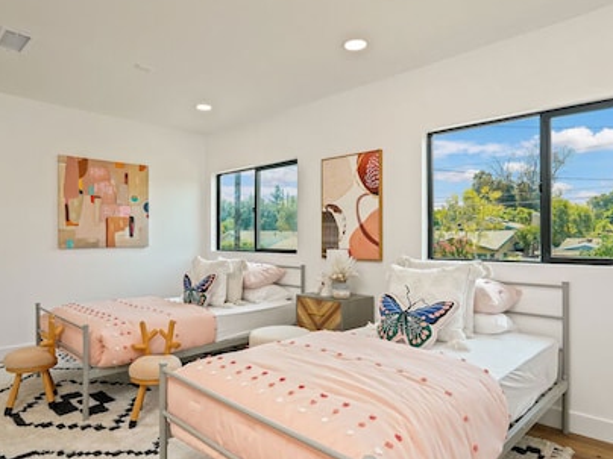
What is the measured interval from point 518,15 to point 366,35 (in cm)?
92

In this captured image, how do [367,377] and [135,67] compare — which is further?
[135,67]

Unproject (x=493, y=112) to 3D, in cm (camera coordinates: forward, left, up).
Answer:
(314, -131, 83)

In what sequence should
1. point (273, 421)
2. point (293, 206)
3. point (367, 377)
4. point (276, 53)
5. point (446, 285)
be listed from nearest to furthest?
point (273, 421)
point (367, 377)
point (446, 285)
point (276, 53)
point (293, 206)

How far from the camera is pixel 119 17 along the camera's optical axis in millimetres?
2565

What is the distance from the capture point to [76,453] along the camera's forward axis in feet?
7.45

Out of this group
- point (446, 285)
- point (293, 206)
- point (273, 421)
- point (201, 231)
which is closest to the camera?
point (273, 421)

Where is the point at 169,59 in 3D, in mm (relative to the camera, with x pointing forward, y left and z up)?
(3222, 1067, 1310)

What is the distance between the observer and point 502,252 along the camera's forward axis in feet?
10.5

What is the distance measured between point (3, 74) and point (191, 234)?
2.65 metres

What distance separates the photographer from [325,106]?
4.18 m

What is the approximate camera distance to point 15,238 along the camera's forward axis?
3.95 m

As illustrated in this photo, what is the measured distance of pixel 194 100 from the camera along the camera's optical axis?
4.18 meters

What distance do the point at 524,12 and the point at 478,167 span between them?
1.05 m

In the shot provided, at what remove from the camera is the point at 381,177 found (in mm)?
3730

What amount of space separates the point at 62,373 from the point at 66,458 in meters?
1.54

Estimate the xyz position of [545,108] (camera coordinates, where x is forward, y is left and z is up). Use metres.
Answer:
(2.94, -1.55, 0.79)

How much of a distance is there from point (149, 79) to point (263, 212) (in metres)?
1.92

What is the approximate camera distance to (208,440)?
68.6 inches

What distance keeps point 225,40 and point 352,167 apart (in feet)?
5.19

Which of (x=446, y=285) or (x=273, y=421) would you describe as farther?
(x=446, y=285)

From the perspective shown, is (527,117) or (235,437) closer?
(235,437)

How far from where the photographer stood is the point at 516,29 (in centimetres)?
292
